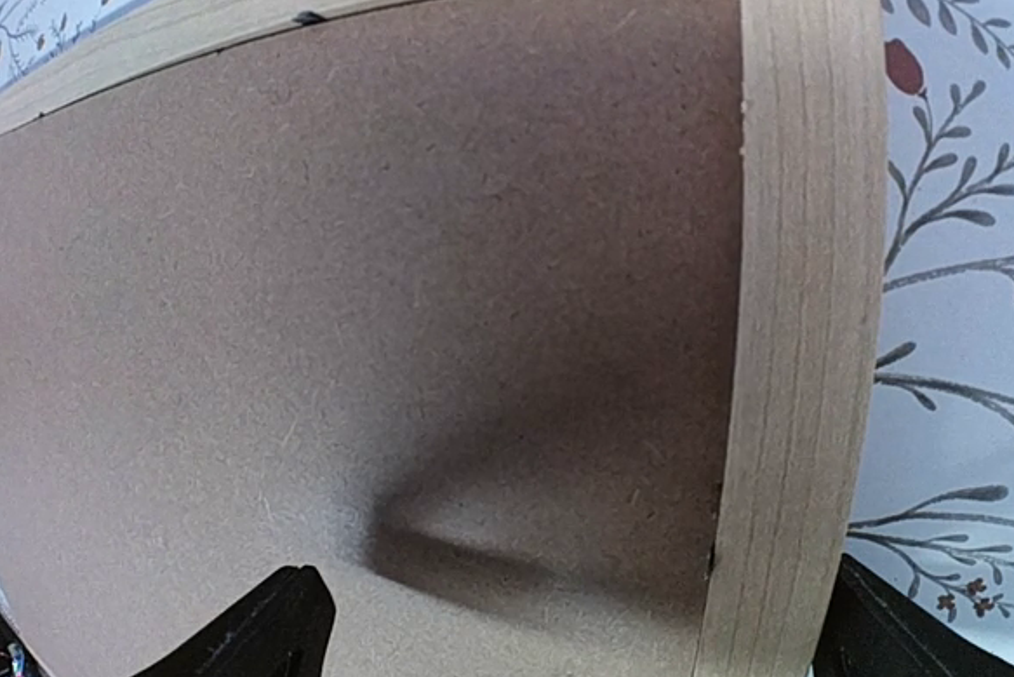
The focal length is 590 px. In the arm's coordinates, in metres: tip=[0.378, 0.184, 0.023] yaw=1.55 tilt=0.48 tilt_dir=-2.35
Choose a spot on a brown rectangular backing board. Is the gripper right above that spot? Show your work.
Brown rectangular backing board: at (369, 293)
Where the gripper would land: (574, 587)
Gap right in the picture ~ -0.038 m
Gap up in the picture ~ 0.052 m
Picture right, in the arm's axes = (cos(yaw), sin(yaw)) = (cos(1.55), sin(1.55)) = (0.021, 1.000)
Picture up, in the arm's axes = (-sin(yaw), cos(yaw)) = (-1.000, 0.021)
Move = gap right * picture right + gap up * picture up = -0.038 * (0.021, 1.000) + 0.052 * (-1.000, 0.021) = (-0.053, -0.037) m
Goal = tip + move = (0.378, 0.184) + (-0.053, -0.037) = (0.325, 0.147) m
Distance to move = sqrt((-0.053)**2 + (-0.037)**2) = 0.065 m
Lined up (within 0.02 m)? 0.065 >= 0.02, so no
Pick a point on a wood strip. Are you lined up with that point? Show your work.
Wood strip: at (814, 194)
Where the gripper would land: (574, 587)
Gap right in the picture ~ 0.038 m
Gap up in the picture ~ 0.068 m
Picture right, in the arm's axes = (cos(yaw), sin(yaw)) = (cos(1.55), sin(1.55)) = (0.021, 1.000)
Picture up, in the arm's axes = (-sin(yaw), cos(yaw)) = (-1.000, 0.021)
Move = gap right * picture right + gap up * picture up = 0.038 * (0.021, 1.000) + 0.068 * (-1.000, 0.021) = (-0.067, 0.039) m
Goal = tip + move = (0.378, 0.184) + (-0.067, 0.039) = (0.311, 0.223) m
Distance to move = sqrt((-0.067)**2 + 0.039**2) = 0.078 m
Lined up (within 0.02 m)? 0.078 >= 0.02, so no
